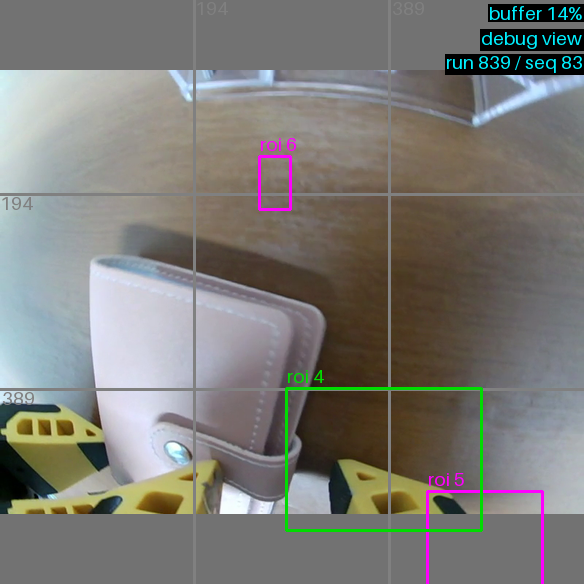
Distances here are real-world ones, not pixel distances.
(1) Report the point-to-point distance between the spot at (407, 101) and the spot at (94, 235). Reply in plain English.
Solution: distance from the spot at (407, 101) to the spot at (94, 235) is roughly 124 millimeters
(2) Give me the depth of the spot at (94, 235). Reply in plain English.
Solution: The spot at (94, 235) lies at roughly 106 millimeters from the camera.
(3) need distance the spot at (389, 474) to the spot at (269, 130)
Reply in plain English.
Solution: The spot at (269, 130) lies at a distance from the spot at (389, 474) of about 104 millimeters.
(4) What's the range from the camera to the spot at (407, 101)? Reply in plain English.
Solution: The spot at (407, 101) is at a depth of 64 millimeters.
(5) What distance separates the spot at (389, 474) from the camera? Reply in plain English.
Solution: Judging by eye, the spot at (389, 474) is 75 millimeters from the camera.
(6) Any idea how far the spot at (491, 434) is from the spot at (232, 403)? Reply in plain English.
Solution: A string stretched from the spot at (491, 434) to the spot at (232, 403) would measure 83 millimeters.
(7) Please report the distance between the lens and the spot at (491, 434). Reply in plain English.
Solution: The estimated depth of the spot at (491, 434) from the camera is 76 millimeters.
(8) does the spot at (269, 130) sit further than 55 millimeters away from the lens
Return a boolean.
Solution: true
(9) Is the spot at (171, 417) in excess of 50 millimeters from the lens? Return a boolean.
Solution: true
